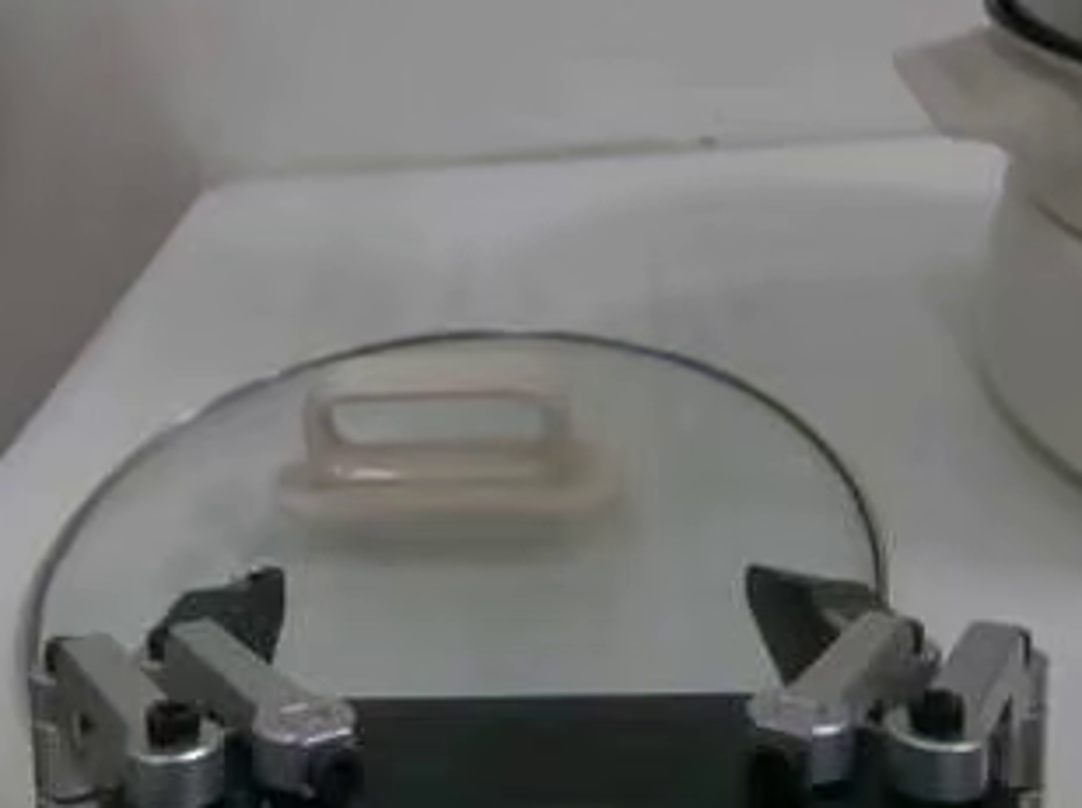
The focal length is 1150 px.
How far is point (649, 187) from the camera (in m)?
0.671
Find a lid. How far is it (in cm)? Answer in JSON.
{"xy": [512, 498], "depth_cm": 37.4}
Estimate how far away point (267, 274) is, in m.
0.615
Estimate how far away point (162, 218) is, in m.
0.771
